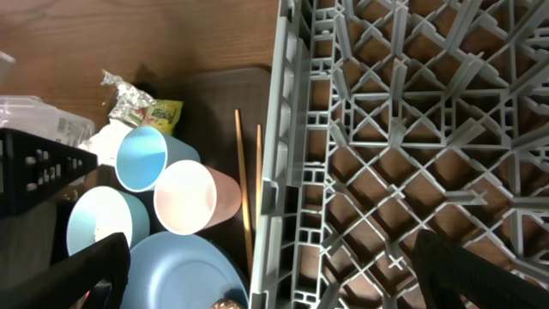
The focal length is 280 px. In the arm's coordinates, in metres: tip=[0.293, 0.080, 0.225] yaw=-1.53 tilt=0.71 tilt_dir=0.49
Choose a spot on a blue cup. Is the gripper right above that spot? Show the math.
Blue cup: pixel (149, 149)
Going straight down, the gripper lands at: (345, 225)
Offset right in the picture ≈ -0.233 m
Offset up in the picture ≈ 0.090 m
Picture right, in the arm's axes = (cos(yaw), sin(yaw)) = (cos(-1.53), sin(-1.53)) = (0.041, -0.999)
Picture up, in the arm's axes = (-sin(yaw), cos(yaw)) = (0.999, 0.041)
Move = offset right × picture right + offset up × picture up = -0.233 × (0.041, -0.999) + 0.090 × (0.999, 0.041) = (0.080, 0.236) m
New position = tip + move = (0.293, 0.080) + (0.080, 0.236) = (0.373, 0.316) m
Distance to move = √(0.080² + 0.236²) = 0.249 m
Lined up (within 0.02 m)? 0.249 ≥ 0.02, so no
